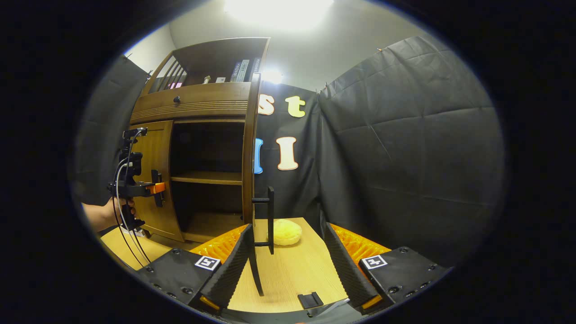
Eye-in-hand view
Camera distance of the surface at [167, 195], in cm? 35 centimetres
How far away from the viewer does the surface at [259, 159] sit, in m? 1.10 metres
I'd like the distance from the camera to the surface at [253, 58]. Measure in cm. 52 centimetres
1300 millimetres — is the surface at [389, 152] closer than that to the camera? yes
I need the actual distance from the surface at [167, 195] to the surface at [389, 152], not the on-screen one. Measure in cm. 94 centimetres
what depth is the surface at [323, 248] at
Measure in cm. 51 centimetres
